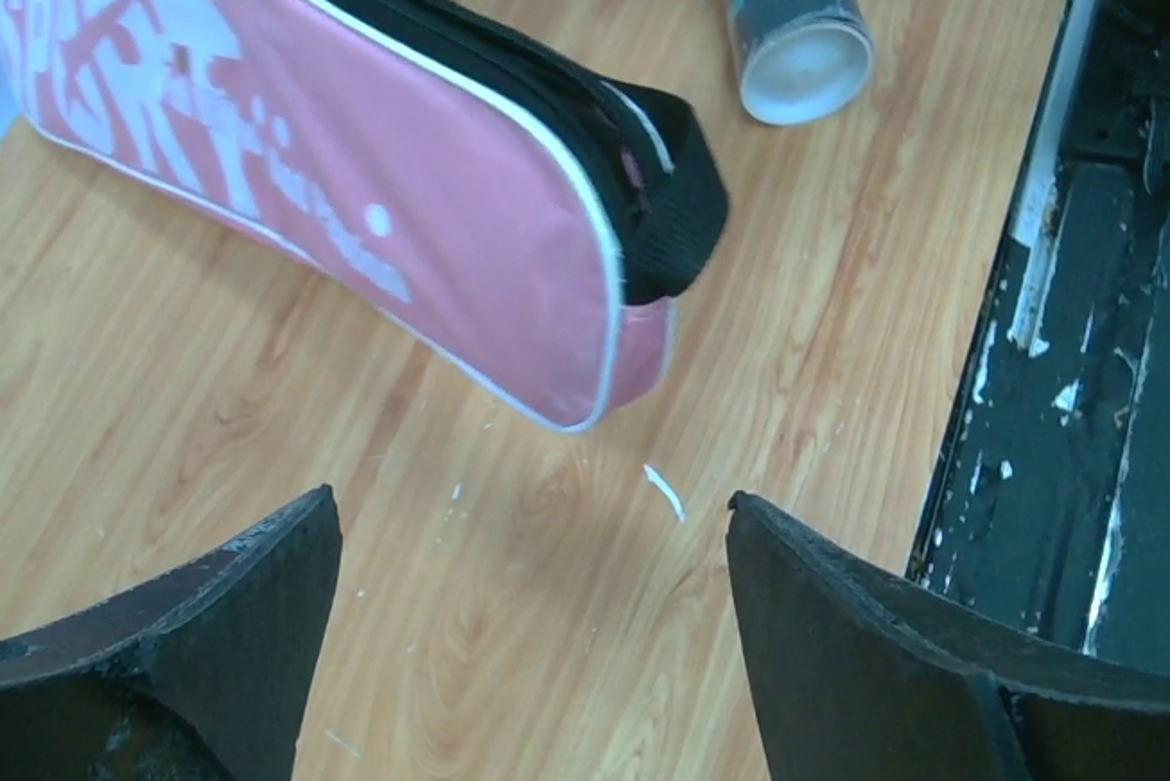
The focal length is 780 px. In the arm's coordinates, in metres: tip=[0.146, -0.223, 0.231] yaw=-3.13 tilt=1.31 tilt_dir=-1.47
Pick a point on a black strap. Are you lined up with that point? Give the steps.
Black strap: at (668, 250)
Where the gripper would land if it went straight down: (674, 644)
Gap right in the image ~ 0.027 m
Gap up in the image ~ 0.069 m
Image right, in the arm's axes = (cos(yaw), sin(yaw)) = (cos(-3.13), sin(-3.13)) = (-1.000, -0.012)
Image up, in the arm's axes = (-sin(yaw), cos(yaw)) = (0.012, -1.000)
Move = gap right * image right + gap up * image up = 0.027 * (-1.000, -0.012) + 0.069 * (0.012, -1.000) = (-0.026, -0.069) m
Target = tip + move = (0.146, -0.223) + (-0.026, -0.069) = (0.120, -0.292) m
Distance to move = sqrt((-0.026)**2 + (-0.069)**2) = 0.074 m
Lined up (within 0.02 m)? 0.074 >= 0.02, so no
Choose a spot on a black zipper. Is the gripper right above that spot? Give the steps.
Black zipper: at (508, 61)
Where the gripper would land if it went straight down: (674, 644)
Gap right in the image ~ -0.007 m
Gap up in the image ~ 0.113 m
Image right, in the arm's axes = (cos(yaw), sin(yaw)) = (cos(-3.13), sin(-3.13)) = (-1.000, -0.012)
Image up, in the arm's axes = (-sin(yaw), cos(yaw)) = (0.012, -1.000)
Move = gap right * image right + gap up * image up = -0.007 * (-1.000, -0.012) + 0.113 * (0.012, -1.000) = (0.008, -0.113) m
Target = tip + move = (0.146, -0.223) + (0.008, -0.113) = (0.154, -0.336) m
Distance to move = sqrt(0.008**2 + (-0.113)**2) = 0.113 m
Lined up (within 0.02 m)? 0.113 >= 0.02, so no
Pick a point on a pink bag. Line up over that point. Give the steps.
Pink bag: at (487, 182)
Where the gripper would land if it went straight down: (674, 644)
Gap right in the image ~ -0.019 m
Gap up in the image ~ 0.094 m
Image right, in the arm's axes = (cos(yaw), sin(yaw)) = (cos(-3.13), sin(-3.13)) = (-1.000, -0.012)
Image up, in the arm's axes = (-sin(yaw), cos(yaw)) = (0.012, -1.000)
Move = gap right * image right + gap up * image up = -0.019 * (-1.000, -0.012) + 0.094 * (0.012, -1.000) = (0.020, -0.094) m
Target = tip + move = (0.146, -0.223) + (0.020, -0.094) = (0.166, -0.317) m
Distance to move = sqrt(0.020**2 + (-0.094)**2) = 0.096 m
Lined up already (within 0.02 m)? 0.096 >= 0.02, so no
